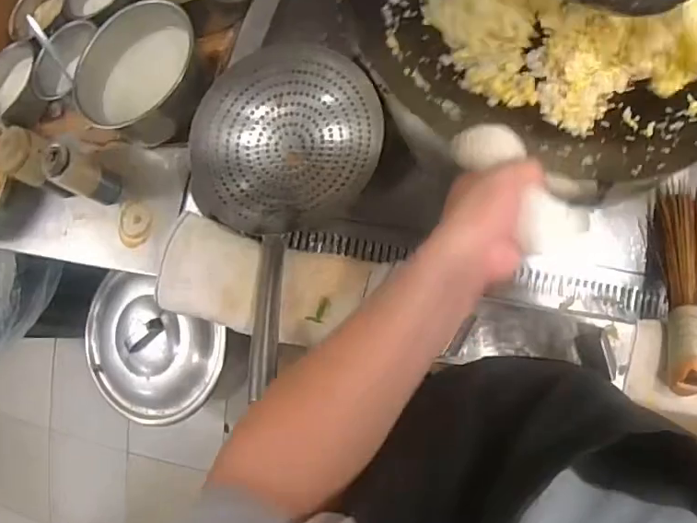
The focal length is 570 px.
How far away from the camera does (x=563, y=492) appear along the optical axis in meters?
0.25

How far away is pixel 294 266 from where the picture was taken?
672 millimetres

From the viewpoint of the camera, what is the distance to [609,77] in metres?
0.57

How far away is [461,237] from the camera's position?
15.56 inches

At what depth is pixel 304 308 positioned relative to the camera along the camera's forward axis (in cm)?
64.8

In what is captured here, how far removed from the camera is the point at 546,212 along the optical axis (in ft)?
1.37

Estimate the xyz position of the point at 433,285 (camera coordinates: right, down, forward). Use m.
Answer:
(0.059, 0.017, 0.385)

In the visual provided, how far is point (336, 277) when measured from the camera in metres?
0.67

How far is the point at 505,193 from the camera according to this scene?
0.41 meters

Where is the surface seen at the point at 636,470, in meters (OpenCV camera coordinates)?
(0.155, 0.116, 0.268)

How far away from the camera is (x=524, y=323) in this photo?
621mm
